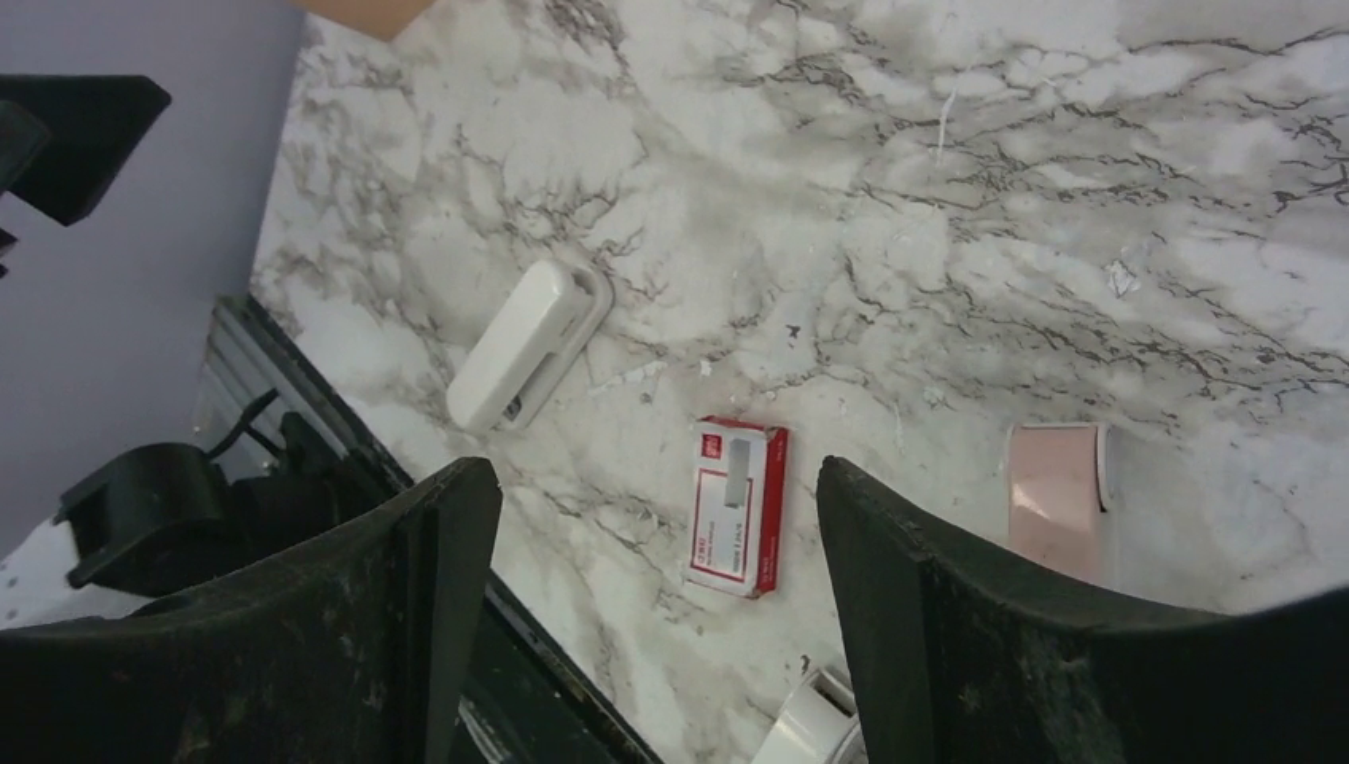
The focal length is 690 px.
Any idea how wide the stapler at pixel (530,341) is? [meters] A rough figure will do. roughly 0.05 meters
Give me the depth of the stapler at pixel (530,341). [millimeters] roughly 326 millimeters
